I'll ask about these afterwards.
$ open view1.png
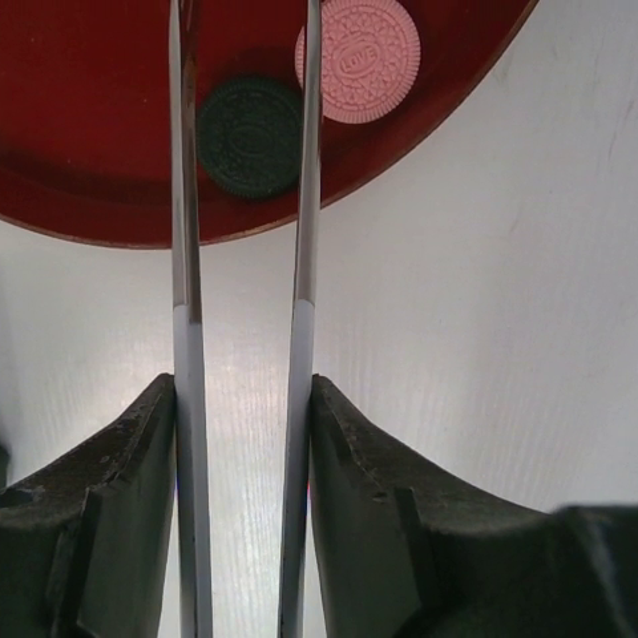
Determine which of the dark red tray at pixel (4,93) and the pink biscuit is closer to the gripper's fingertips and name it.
the pink biscuit
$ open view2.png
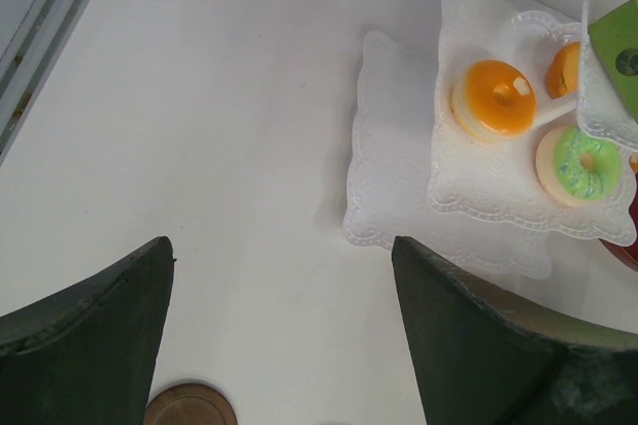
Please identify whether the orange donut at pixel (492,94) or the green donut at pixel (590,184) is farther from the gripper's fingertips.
the green donut
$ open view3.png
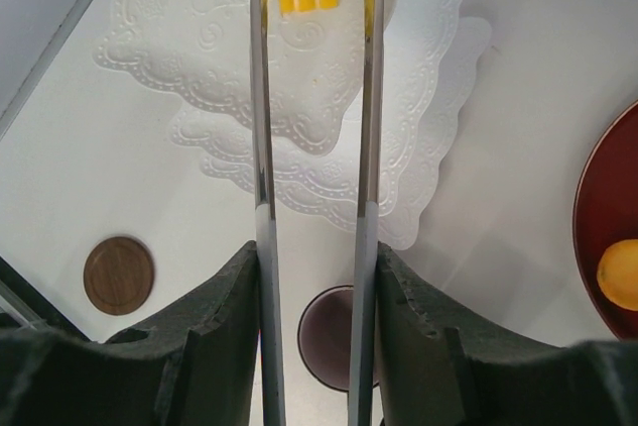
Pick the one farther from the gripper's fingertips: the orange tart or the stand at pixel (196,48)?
the orange tart
